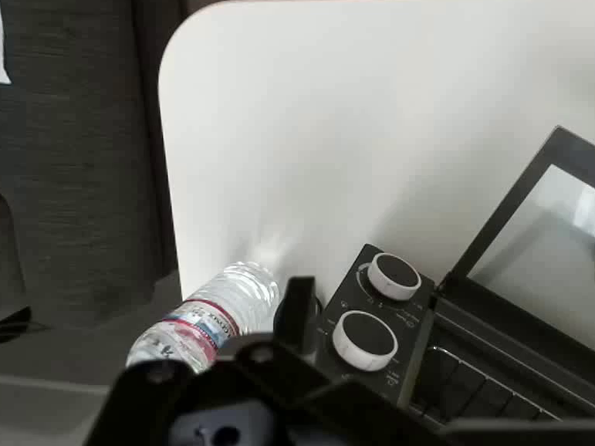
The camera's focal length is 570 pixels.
depth of the point at (480, 349)
Reply in plain English. In this image, the depth of the point at (480, 349) is roughly 45.5 centimetres.
the depth at the point at (315, 233)? Reply in plain English. The z-distance from the camera to the point at (315, 233) is 54.3 centimetres.
checking depth order, the point at (537, 417) or the point at (289, 236) nearer the camera? Reply in plain English. Looking at the point at (537, 417) and the point at (289, 236), the camera sits closer to the point at (537, 417).
What's the spatial distance between the point at (289, 236) and the point at (537, 417)? Reply in plain English. Straight-line distance, the point at (289, 236) to the point at (537, 417): 28.0 centimetres.
which of the point at (322, 91) and the point at (185, 5) does the camera see from farther away
Reply in plain English. Between the point at (322, 91) and the point at (185, 5), the one lying at greater depth is the point at (185, 5).
Tell me the distance between the camera and the point at (108, 264). Reply in plain English. The scene depth at the point at (108, 264) is 109.7 centimetres.
